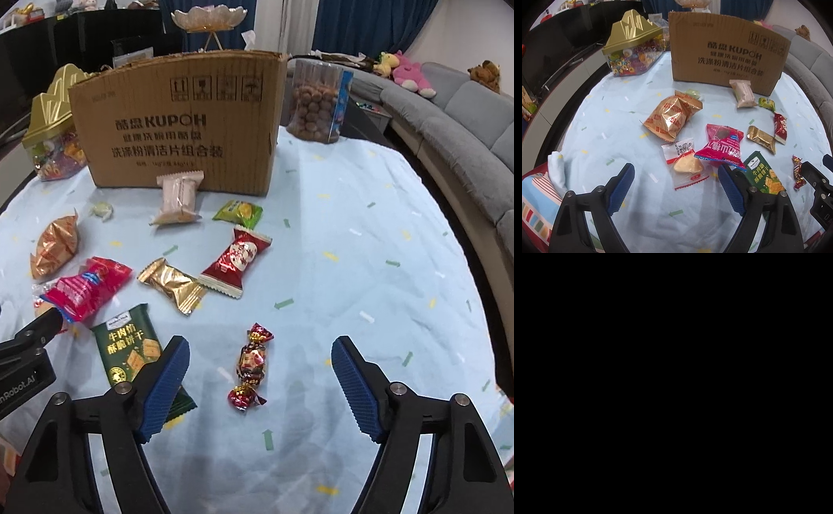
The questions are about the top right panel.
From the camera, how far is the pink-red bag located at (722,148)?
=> Approximately 120 millimeters.
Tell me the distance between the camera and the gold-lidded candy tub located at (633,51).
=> 225 millimeters or so.
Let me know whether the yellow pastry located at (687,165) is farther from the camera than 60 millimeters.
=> Yes
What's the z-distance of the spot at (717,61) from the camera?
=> 182 millimeters.
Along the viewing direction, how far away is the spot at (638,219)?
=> About 107 millimeters.
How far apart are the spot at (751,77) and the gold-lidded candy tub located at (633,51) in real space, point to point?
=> I get 269 millimeters.
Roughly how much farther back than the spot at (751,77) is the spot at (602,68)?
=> Around 866 millimeters deeper.
